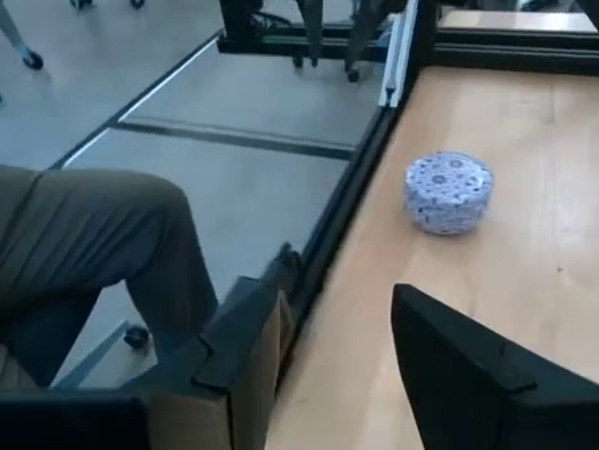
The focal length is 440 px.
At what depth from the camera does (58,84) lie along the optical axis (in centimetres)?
265.1

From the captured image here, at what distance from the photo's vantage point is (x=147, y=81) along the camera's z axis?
254.6 cm

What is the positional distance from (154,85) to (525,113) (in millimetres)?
2427

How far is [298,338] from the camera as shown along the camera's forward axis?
27.6 centimetres

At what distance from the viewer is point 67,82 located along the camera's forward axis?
265.3 cm

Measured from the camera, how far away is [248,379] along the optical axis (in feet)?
0.223

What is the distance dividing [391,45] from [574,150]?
0.211 metres

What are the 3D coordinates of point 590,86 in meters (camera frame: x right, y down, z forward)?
(0.303, -0.144, 0.453)

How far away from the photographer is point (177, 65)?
2677 millimetres

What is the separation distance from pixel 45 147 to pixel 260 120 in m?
1.061

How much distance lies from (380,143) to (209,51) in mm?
2650

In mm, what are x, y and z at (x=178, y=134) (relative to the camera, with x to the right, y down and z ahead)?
(-570, -427, 2063)

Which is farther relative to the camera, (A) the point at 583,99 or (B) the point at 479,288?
(A) the point at 583,99

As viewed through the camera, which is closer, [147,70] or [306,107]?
[306,107]

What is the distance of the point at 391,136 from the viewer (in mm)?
436

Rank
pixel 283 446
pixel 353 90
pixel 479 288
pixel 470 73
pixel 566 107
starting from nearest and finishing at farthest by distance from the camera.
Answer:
pixel 283 446 < pixel 479 288 < pixel 566 107 < pixel 470 73 < pixel 353 90

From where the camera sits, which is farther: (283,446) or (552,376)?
(283,446)

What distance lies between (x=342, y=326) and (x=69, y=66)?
318.5cm

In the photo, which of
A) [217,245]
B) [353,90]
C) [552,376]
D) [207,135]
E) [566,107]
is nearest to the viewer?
[552,376]

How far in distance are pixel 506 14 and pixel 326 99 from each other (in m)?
1.628

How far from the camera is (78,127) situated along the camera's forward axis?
223.4 cm

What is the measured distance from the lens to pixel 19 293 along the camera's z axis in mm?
445

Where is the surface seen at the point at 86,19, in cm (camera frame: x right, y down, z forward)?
(-170.8, -164.9, 350.4)
